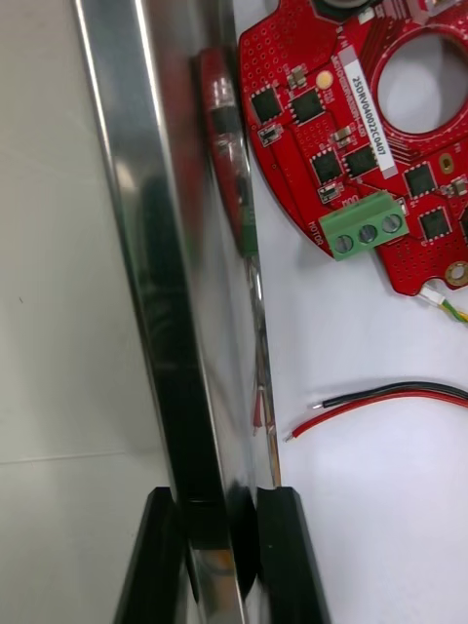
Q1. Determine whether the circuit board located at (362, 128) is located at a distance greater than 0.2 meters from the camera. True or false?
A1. False.

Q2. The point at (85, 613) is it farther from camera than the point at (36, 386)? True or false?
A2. True.

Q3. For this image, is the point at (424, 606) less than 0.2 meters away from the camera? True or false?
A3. True.

